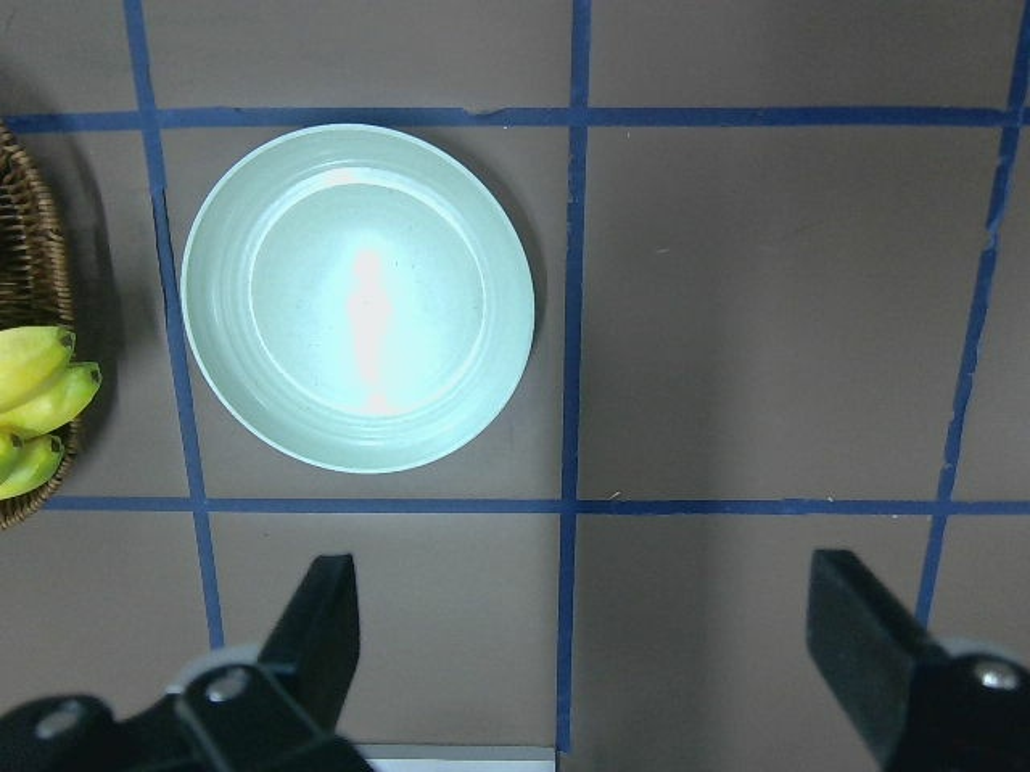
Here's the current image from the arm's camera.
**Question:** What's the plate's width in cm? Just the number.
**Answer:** 19.6

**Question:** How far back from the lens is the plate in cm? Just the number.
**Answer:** 43.7

